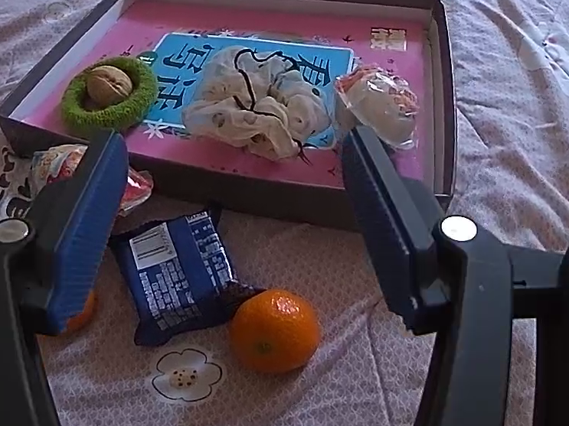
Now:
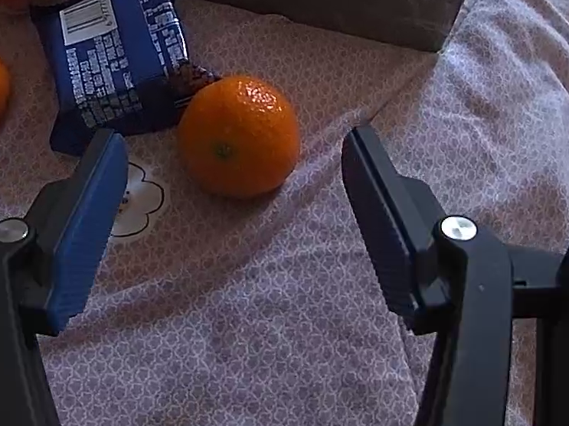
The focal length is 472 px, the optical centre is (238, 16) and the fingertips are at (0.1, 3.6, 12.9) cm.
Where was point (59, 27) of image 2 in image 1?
[130, 254]
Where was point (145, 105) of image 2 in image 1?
[203, 313]
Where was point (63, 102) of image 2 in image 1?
[141, 314]
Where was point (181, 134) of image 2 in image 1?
[232, 330]
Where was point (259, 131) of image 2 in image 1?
[288, 334]
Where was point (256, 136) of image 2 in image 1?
[285, 337]
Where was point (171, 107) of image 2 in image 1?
[223, 311]
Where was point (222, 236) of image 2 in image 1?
[265, 399]
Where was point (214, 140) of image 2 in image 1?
[255, 340]
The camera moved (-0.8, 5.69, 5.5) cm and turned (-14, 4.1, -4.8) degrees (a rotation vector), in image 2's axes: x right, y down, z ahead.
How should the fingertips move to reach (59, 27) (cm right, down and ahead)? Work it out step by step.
Match in image 1: (130, 254)
Lens distortion: too large to triangulate
Estimated depth ~ 17.6 cm
Right of the camera ~ -7.0 cm
Down from the camera ~ 0.4 cm
Offset = (right, down, depth) - fingertips = (-7.0, 0.4, 17.6) - (0.1, 3.6, 12.9) = (-7.1, -3.2, 4.7) cm
Between the fingers? no
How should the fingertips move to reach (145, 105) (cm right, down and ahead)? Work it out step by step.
Match in image 1: (203, 313)
Lens distortion: too large to triangulate
Estimated depth ~ 16.2 cm
Right of the camera = (x - centre x) * depth / focal length = (145 - 238) * 16.2 / 472 = -3.2 cm
Down from the camera = (y - centre y) * depth / focal length = (105 - 16) * 16.2 / 472 = 3.1 cm
Offset = (right, down, depth) - fingertips = (-3.2, 3.1, 16.2) - (0.1, 3.6, 12.9) = (-3.3, -0.5, 3.3) cm
Between the fingers? no
